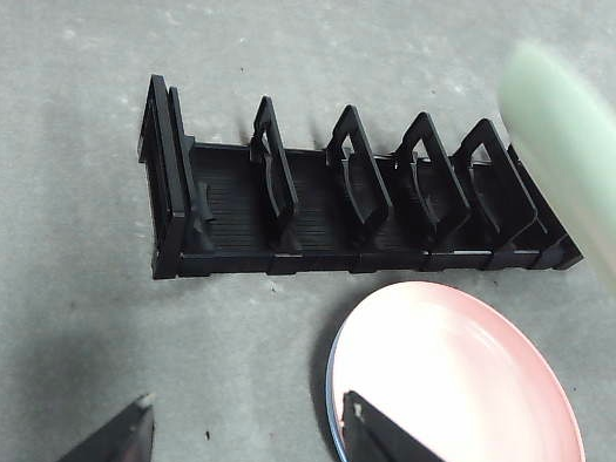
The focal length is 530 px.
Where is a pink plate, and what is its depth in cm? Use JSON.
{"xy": [437, 360], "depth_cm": 41.6}
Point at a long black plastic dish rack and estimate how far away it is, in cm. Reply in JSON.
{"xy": [262, 205], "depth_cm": 43.1}
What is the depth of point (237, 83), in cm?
50.6
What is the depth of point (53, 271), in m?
0.361
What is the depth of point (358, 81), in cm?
56.2
